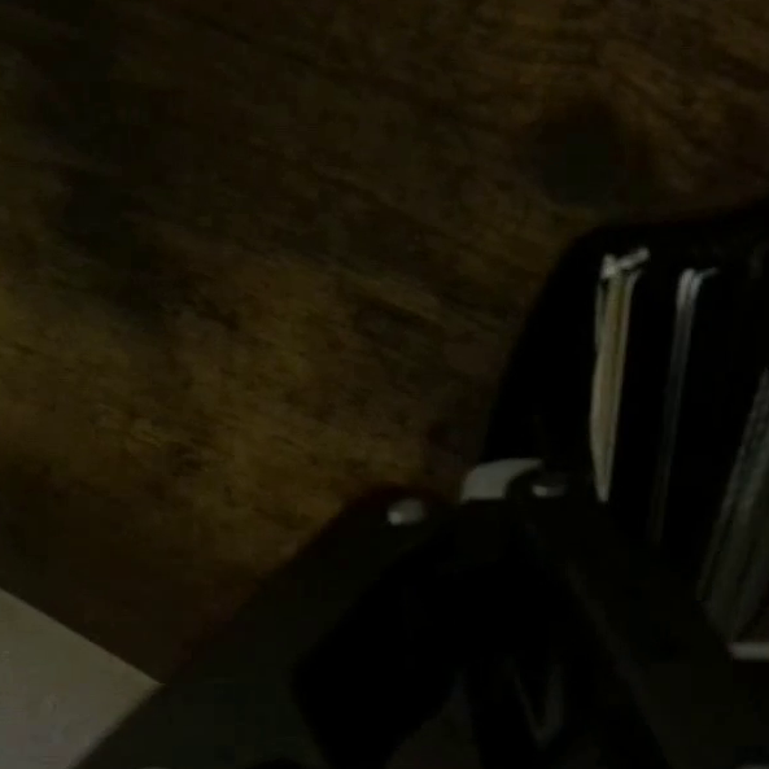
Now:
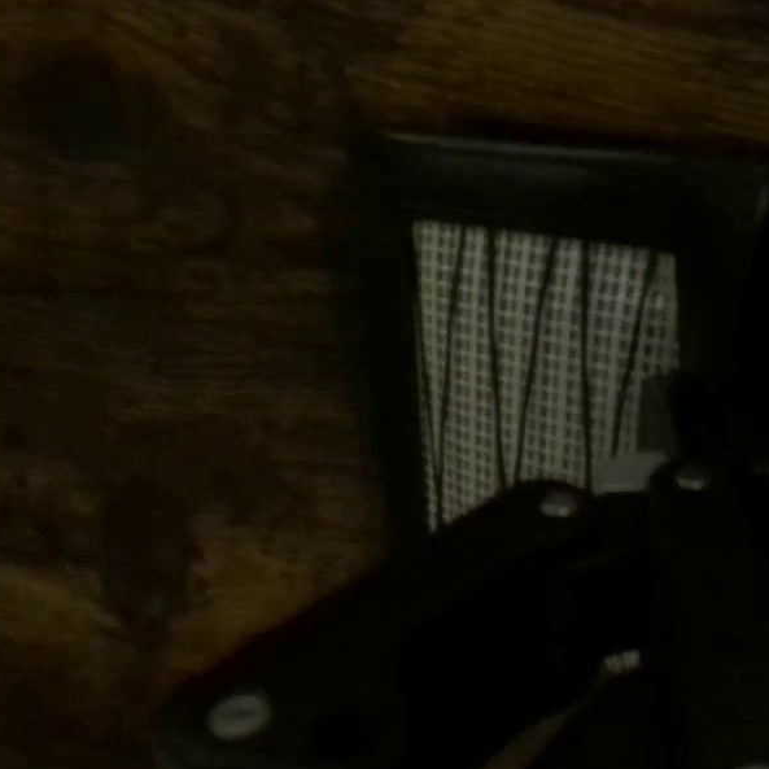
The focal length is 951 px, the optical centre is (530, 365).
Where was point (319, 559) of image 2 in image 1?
hidden
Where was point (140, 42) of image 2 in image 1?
[647, 105]
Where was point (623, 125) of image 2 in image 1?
out of view
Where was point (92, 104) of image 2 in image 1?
[588, 154]
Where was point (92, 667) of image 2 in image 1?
hidden
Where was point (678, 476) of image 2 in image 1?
on the gripper
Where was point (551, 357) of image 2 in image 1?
out of view
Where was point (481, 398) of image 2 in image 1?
out of view
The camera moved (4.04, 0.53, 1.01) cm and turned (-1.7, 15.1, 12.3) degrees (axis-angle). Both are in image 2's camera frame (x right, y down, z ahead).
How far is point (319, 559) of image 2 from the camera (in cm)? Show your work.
Same point in image 1: hidden, so can't triangulate
Estimated depth ≈ 24.8 cm
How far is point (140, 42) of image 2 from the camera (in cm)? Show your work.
Same point in image 1: (647, 105)
Lens distortion: small
Corrected for the turn = (647, 105) rotated by (1.7, -15.1, -12.3) degrees = (334, 79)
Disparity in x = 334 − 140 = 194 px
Pixels from centre = 334 − 530 = -196 px
Depth = (focal length × move right − pixels from centre × move ahead) / disparity = (951 × 4.04 − (-196) × 1.01) / 194 = (3842.04 − (-197.96)) / 194 = 4040 / 194 = 20.8 cm
